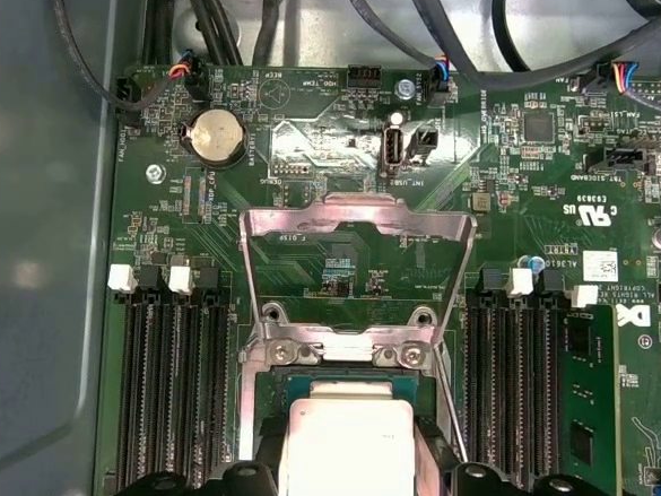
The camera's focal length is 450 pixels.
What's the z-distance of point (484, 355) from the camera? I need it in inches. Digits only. 6.4
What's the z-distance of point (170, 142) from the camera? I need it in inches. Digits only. 6.7
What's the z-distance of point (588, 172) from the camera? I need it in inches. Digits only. 6.7
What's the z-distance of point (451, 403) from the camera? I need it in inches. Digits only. 6.3
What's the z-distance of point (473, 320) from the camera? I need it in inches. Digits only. 6.4
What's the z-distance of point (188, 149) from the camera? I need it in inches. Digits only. 6.6
